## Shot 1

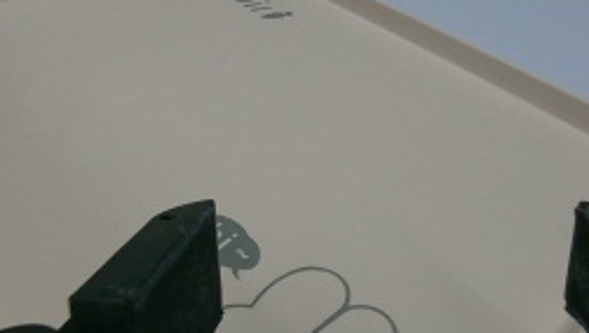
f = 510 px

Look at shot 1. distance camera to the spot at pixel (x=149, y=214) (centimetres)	20.5
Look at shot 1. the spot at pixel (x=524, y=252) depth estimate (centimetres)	18.4
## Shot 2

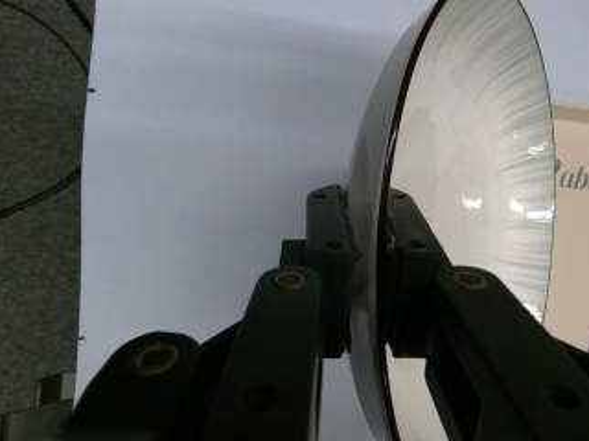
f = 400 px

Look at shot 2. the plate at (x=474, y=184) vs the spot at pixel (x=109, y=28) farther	spot at pixel (x=109, y=28)
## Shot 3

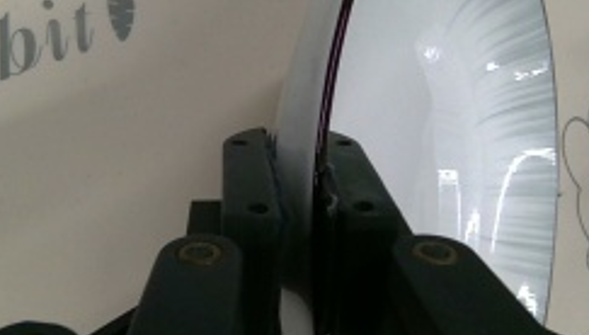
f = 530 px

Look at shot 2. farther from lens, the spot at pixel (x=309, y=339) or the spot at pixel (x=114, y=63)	spot at pixel (x=114, y=63)
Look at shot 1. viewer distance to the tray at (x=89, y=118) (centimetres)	25.4
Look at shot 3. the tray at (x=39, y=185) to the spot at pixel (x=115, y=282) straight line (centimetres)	3.5
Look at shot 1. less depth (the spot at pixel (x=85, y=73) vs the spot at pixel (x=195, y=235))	spot at pixel (x=195, y=235)
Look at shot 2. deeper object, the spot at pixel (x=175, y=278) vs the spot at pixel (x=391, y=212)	spot at pixel (x=175, y=278)
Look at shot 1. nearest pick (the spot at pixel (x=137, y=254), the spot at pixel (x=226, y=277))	spot at pixel (x=137, y=254)
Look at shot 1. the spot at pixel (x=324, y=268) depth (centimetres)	18.1
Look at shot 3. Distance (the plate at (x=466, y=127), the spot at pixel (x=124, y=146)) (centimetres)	11.4
